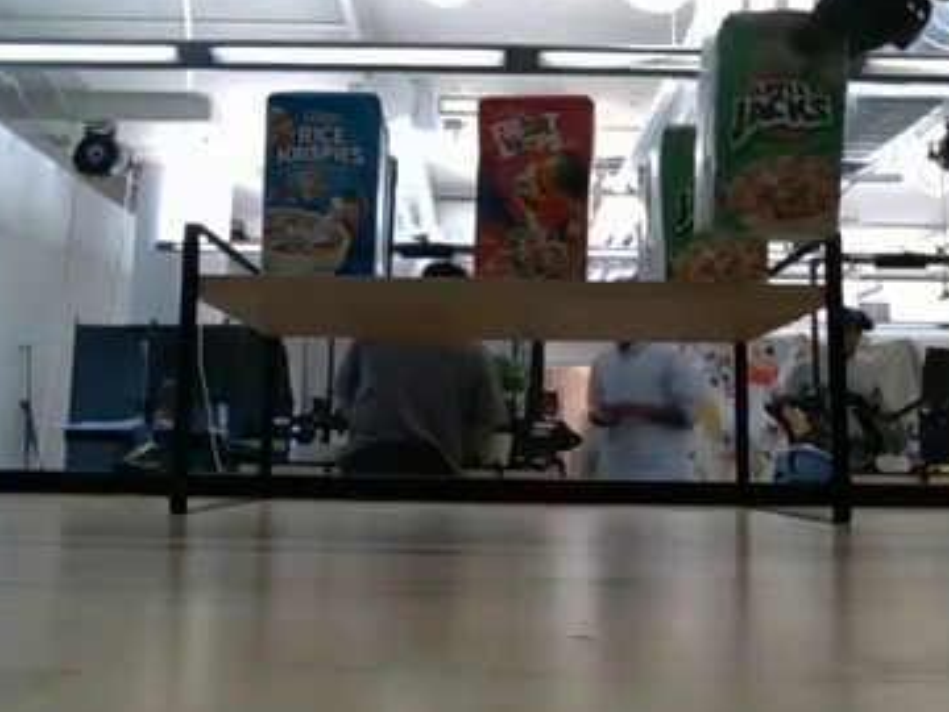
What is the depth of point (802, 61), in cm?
51.7
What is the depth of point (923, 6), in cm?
53.6
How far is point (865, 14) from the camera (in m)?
0.47
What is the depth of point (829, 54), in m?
0.51
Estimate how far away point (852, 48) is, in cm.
51.2
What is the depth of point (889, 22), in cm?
51.0
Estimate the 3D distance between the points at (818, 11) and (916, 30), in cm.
10.5
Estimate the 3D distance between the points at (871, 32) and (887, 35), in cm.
0.9
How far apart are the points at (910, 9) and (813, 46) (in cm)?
12.0
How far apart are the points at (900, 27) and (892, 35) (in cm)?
0.7
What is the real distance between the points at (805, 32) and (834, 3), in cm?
2.0
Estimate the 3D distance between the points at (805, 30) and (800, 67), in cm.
3.7
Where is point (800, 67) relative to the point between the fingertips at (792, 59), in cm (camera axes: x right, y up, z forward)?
0.9, 0.0, 1.3
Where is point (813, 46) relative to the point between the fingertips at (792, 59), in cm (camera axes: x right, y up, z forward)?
0.4, -0.1, -2.2
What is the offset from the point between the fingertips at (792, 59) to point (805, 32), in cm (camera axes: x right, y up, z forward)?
0.0, 0.7, -2.2
